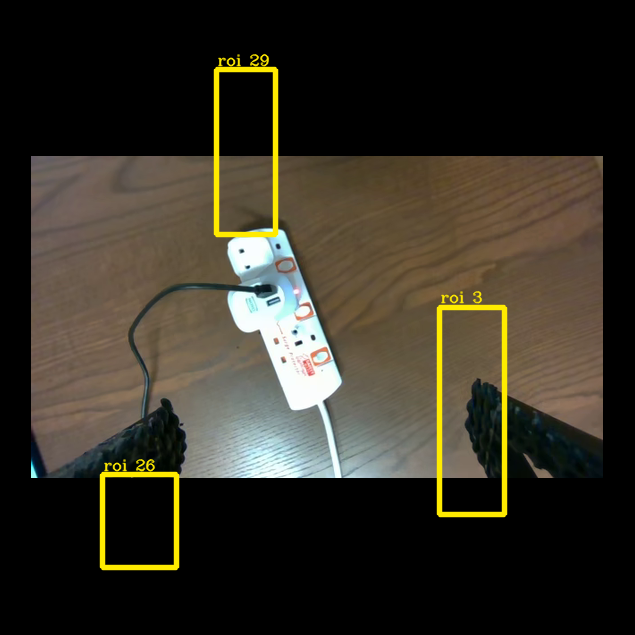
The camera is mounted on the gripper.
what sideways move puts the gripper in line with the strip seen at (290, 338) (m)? 0.028 m left.
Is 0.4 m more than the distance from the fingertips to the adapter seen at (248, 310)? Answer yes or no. Yes.
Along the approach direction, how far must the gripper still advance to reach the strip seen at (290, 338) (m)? 0.209 m.
